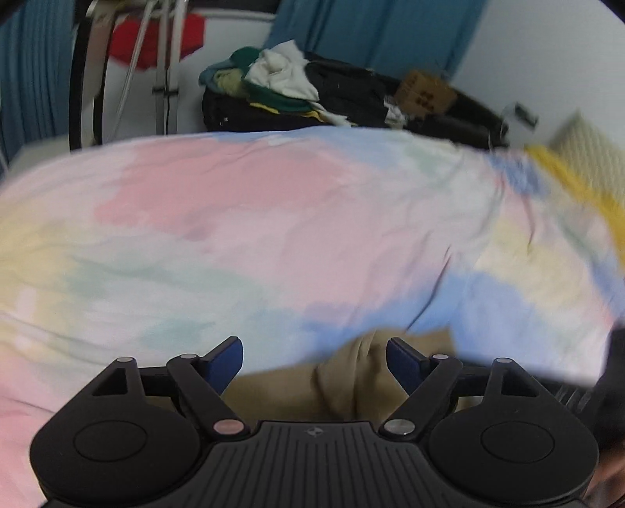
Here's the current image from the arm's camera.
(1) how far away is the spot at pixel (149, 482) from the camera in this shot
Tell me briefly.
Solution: I'd estimate 41 mm.
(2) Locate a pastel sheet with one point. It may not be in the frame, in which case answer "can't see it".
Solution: (274, 219)
